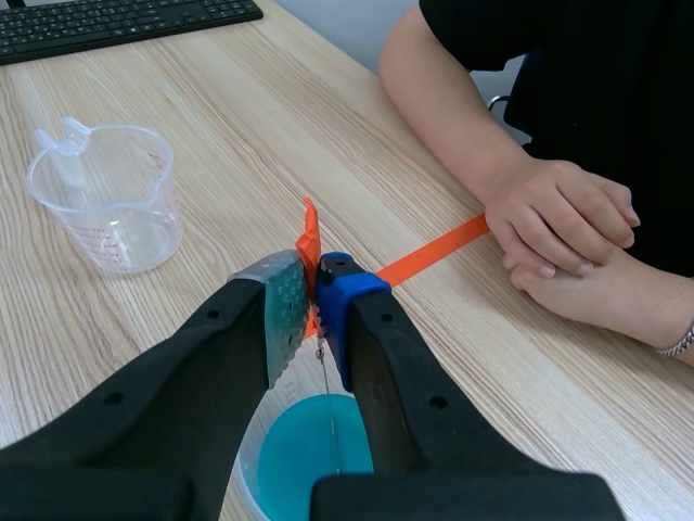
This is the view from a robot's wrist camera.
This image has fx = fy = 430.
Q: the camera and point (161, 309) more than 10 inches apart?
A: Yes.
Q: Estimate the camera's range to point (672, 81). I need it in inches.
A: Approx. 15.1 inches.
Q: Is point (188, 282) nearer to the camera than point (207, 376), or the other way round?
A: Point (207, 376).
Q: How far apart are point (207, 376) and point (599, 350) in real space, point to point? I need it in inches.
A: Approx. 13.3 inches.
